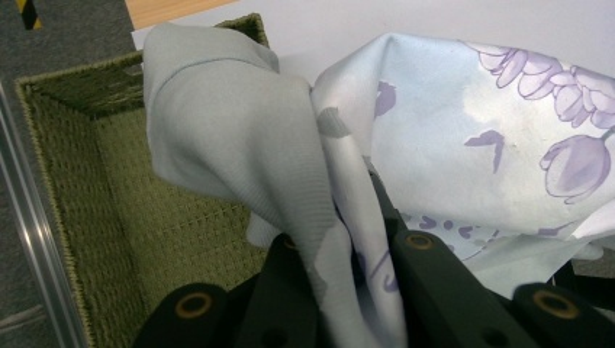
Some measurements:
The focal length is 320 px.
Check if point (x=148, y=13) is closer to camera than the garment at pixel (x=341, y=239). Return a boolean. False
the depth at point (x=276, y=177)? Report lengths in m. ~0.067 m.
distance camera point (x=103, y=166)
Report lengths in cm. ~42.2 cm.
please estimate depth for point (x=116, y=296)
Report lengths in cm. ~36.2 cm.
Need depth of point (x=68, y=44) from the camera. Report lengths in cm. ~106.4 cm.
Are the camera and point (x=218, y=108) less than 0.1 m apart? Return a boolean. True
